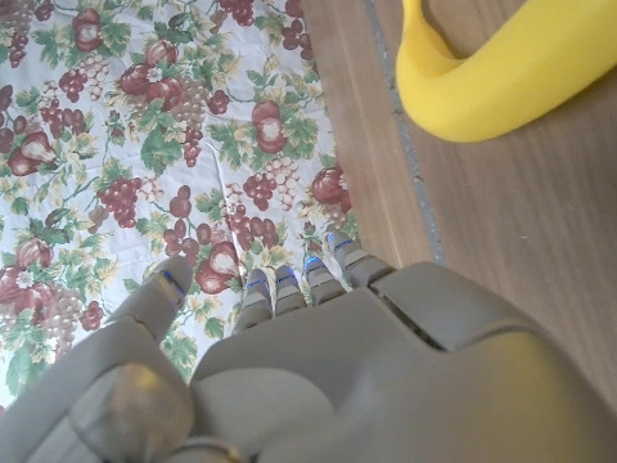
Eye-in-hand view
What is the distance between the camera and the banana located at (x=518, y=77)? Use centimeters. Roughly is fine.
11cm
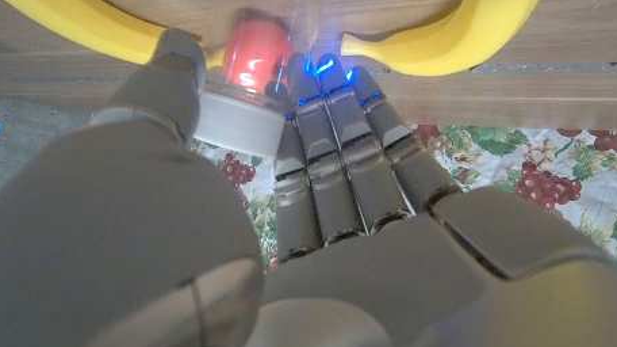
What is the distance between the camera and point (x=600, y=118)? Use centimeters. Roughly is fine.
38cm
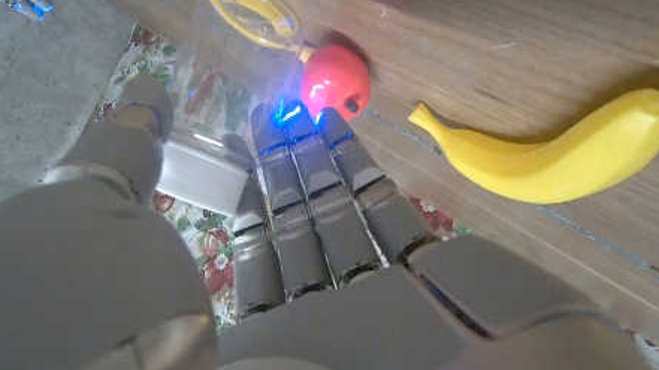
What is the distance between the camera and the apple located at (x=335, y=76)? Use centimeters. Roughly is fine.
26cm
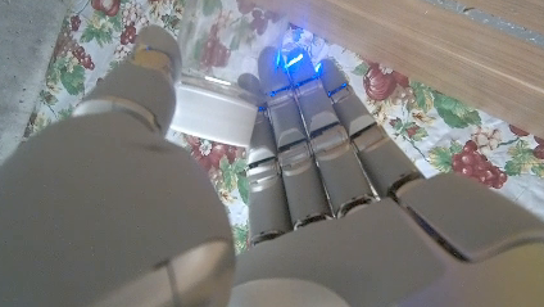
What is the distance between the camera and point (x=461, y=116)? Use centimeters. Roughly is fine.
48cm
